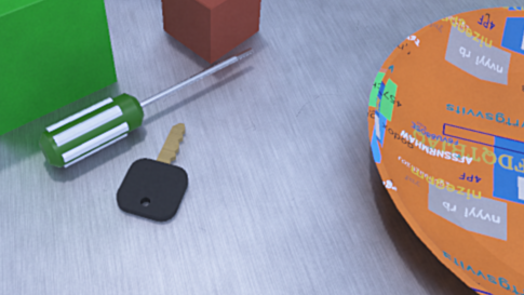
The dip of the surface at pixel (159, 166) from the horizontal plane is 2 degrees.
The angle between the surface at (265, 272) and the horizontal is 0 degrees.
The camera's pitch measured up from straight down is 38 degrees.
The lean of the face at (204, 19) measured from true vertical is 0 degrees.
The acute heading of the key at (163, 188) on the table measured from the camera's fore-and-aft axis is 10 degrees.
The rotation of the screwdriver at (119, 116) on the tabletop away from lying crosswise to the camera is 38 degrees.
